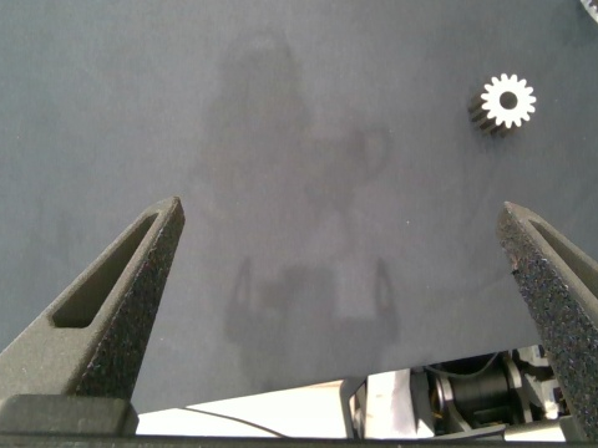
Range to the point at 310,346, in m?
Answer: 0.321
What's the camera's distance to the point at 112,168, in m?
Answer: 0.329
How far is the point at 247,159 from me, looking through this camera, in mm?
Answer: 331
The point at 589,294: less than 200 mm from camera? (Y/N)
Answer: Y
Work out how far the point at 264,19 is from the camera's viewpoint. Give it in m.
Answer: 0.340
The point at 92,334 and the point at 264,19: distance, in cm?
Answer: 32.8
